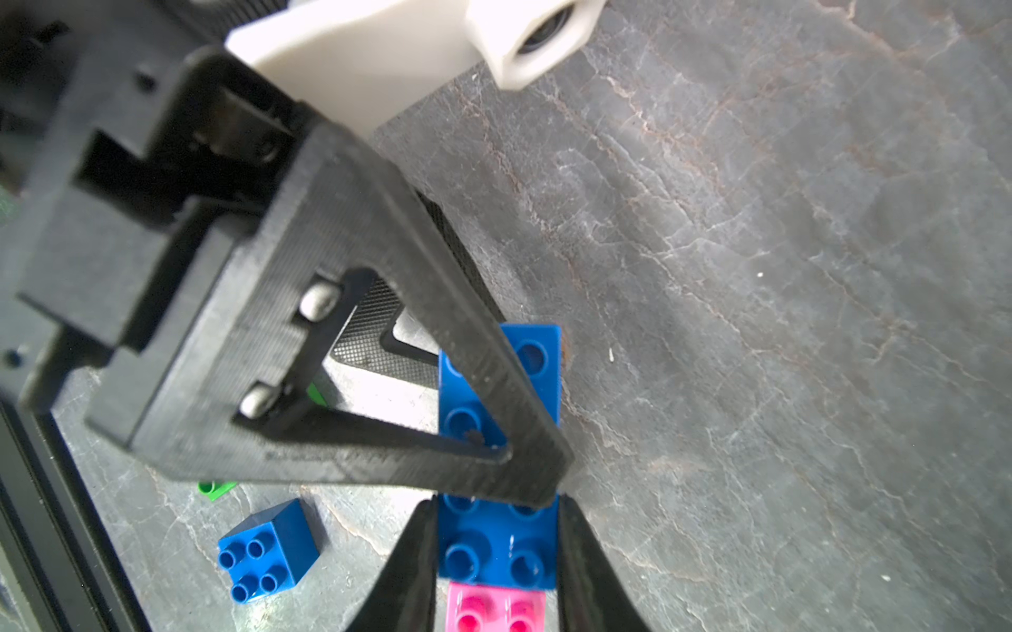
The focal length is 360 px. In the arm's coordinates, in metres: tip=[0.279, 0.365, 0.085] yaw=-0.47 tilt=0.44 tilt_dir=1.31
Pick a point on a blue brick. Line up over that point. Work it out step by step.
Blue brick: pixel (498, 546)
Spot straight below the gripper: (499, 517)
Offset right in the image ≈ 0.000 m
Offset up in the image ≈ -0.003 m
Image right, in the arm's axes = (cos(yaw), sin(yaw)) = (cos(-0.47), sin(-0.47)) = (0.892, -0.453)
Image up, in the arm's axes = (-sin(yaw), cos(yaw)) = (0.453, 0.892)
Move = offset right · image right + offset up · image up = 0.000 · (0.892, -0.453) + (-0.003) · (0.453, 0.892) = (-0.001, -0.003) m
Target = tip + move = (0.279, 0.365) + (-0.001, -0.003) = (0.278, 0.362) m
Length of the move = √((-0.001)² + (-0.003)²) = 0.003 m
Lined up before moving (within 0.02 m)? 0.003 < 0.02, so yes
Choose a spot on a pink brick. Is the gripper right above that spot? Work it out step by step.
Pink brick: pixel (496, 607)
Spot straight below the gripper: (499, 517)
Offset right in the image ≈ 0.000 m
Offset up in the image ≈ -0.021 m
Image right, in the arm's axes = (cos(yaw), sin(yaw)) = (cos(-0.47), sin(-0.47)) = (0.892, -0.453)
Image up, in the arm's axes = (-sin(yaw), cos(yaw)) = (0.453, 0.892)
Move = offset right · image right + offset up · image up = 0.000 · (0.892, -0.453) + (-0.021) · (0.453, 0.892) = (-0.010, -0.019) m
Target = tip + move = (0.279, 0.365) + (-0.010, -0.019) = (0.269, 0.346) m
Length of the move = √((-0.010)² + (-0.019)²) = 0.021 m
Lined up (within 0.02 m)? 0.021 ≥ 0.02, so no
